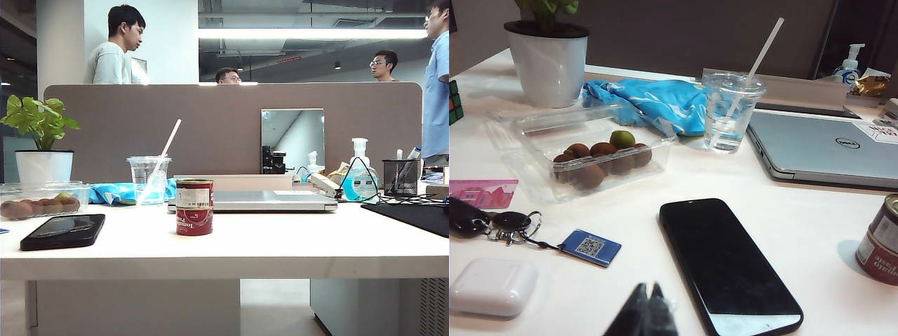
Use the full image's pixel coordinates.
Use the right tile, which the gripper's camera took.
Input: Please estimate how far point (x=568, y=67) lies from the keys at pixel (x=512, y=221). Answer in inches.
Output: 12 in
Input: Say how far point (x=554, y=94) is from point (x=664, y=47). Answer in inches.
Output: 13 in
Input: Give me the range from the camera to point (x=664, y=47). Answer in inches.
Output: 29 in
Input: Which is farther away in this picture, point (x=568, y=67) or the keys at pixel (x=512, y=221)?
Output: Point (x=568, y=67)
